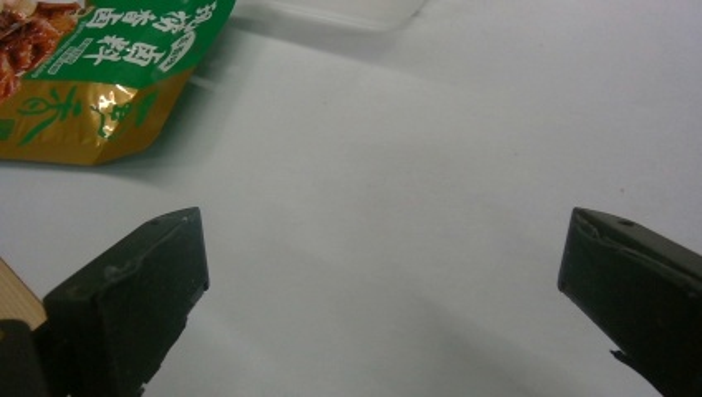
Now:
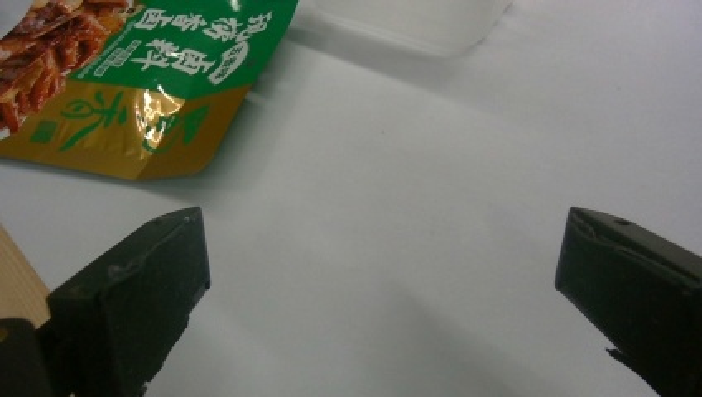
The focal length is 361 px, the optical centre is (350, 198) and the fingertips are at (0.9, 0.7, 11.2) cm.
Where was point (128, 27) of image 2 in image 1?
[80, 27]
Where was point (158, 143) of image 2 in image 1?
[112, 130]
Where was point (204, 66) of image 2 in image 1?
[155, 57]
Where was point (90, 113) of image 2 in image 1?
[46, 108]
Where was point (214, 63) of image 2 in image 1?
[164, 53]
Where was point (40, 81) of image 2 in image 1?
out of view
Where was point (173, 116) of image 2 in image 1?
[126, 105]
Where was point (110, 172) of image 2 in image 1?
[68, 160]
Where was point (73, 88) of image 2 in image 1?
[28, 87]
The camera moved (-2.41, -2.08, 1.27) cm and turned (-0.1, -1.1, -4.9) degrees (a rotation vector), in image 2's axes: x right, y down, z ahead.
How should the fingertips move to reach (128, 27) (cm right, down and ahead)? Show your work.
Match in image 1: (80, 27)
Lens distortion: small
Without the rotation = (80, 27) rotated by (0.1, 1.1, 4.9) degrees = (106, 7)
Parallax in x = 106 - 128 = -22 px
Pixels from centre = 106 - 350 = -244 px
Depth = (focal length * move right - pixels from centre * move ahead) / parallax = (361 * (-2.41) - (-244) * 1.27) / (-22) = (-870.01 - (-309.88)) / (-22) = -560.13 / (-22) = 25.5 cm
Right of the camera ≈ -15.9 cm
Down from the camera ≈ -12.2 cm
From the fingertips = (right, down, depth) - fingertips = (-15.9, -12.2, 25.5) - (0.9, 0.7, 11.2) = (-16.8, -12.9, 14.3) cm
Would closing now pinch that exact spot? no
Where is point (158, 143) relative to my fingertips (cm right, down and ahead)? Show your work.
Match in image 1: (112, 130)
Lens distortion: small
Without the rotation = (112, 130) rotated by (0.1, 1.1, 4.9) degrees = (128, 111)
Parallax in y = 111 - 143 = -32 px
Pixels from centre = 111 - 198 = -87 px
Depth = (focal length * move down - pixels from centre * move ahead) / parallax = (361 * (-2.08) - (-87) * 1.27) / (-32) = (-750.88 - (-110.49)) / (-32) = -640.39 / (-32) = 20.0 cm
Right of the camera = (x - centre x) * depth / focal length = (158 - 350) * 20.0 / 361 = -10.6 cm
Down from the camera = (y - centre y) * depth / focal length = (143 - 198) * 20.0 / 361 = -3.0 cm
From the fingertips = (right, down, depth) - fingertips = (-10.6, -3.0, 20.0) - (0.9, 0.7, 11.2) = (-11.5, -3.7, 8.8) cm
Would closing now pinch that exact spot? no
